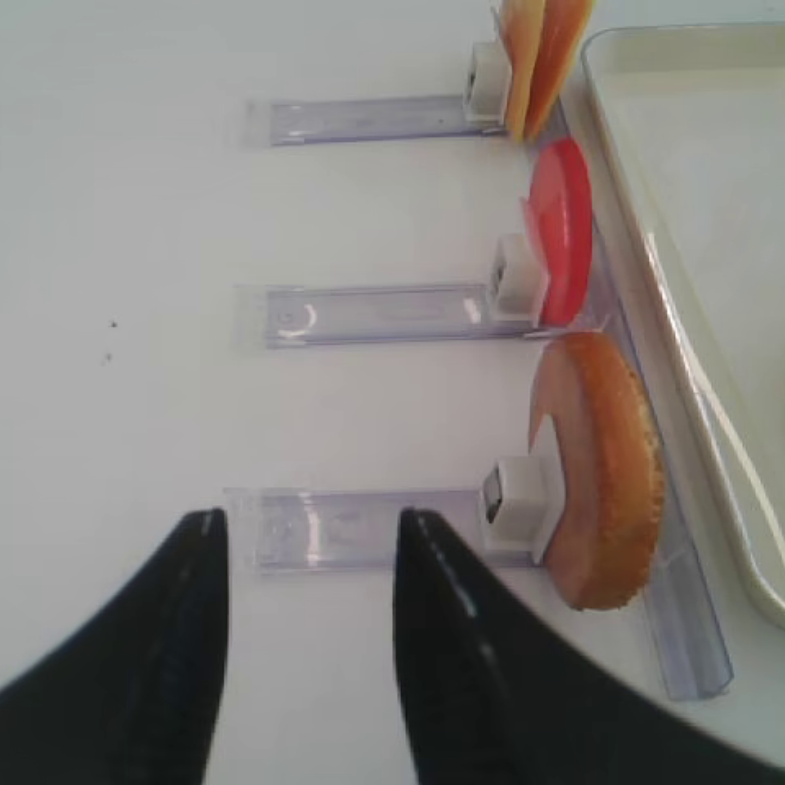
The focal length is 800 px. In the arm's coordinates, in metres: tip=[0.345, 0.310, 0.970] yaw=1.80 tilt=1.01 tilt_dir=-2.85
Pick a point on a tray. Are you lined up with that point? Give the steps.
Tray: at (713, 113)
Spot straight below the gripper: (357, 761)
Error right in the image ≈ 0.206 m
Error up in the image ≈ 0.312 m
Image right, in the arm's axes = (cos(yaw), sin(yaw)) = (cos(1.80), sin(1.80)) = (-0.227, 0.974)
Image up, in the arm's axes = (-sin(yaw), cos(yaw)) = (-0.974, -0.227)
Move = error right * image right + error up * image up = 0.206 * (-0.227, 0.974) + 0.312 * (-0.974, -0.227) = (-0.351, 0.130) m
New position = tip + move = (0.345, 0.310) + (-0.351, 0.130) = (-0.006, 0.440) m
Length of the move = sqrt((-0.351)^2 + 0.130^2) = 0.374 m
Lined up (within 0.02 m)? 0.374 >= 0.02, so no
